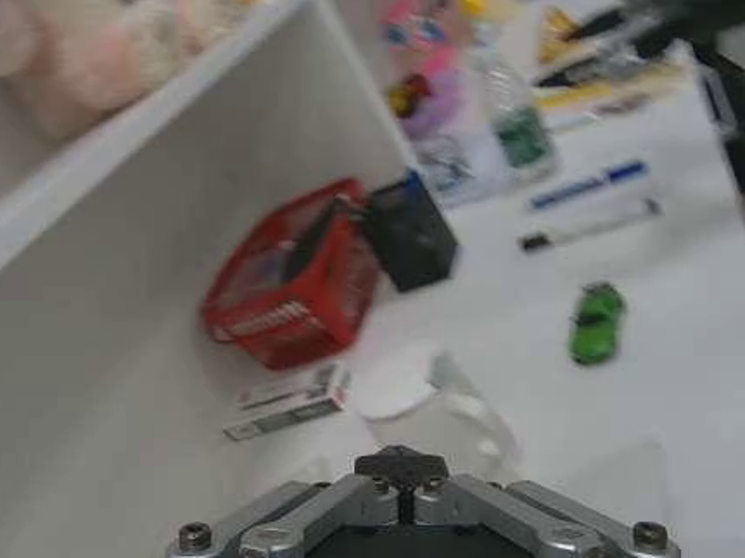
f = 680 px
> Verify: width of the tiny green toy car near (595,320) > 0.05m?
nope
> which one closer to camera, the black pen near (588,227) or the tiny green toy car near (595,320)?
the tiny green toy car
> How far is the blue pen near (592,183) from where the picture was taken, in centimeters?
77.6cm
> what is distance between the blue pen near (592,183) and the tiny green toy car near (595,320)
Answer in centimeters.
26.5cm
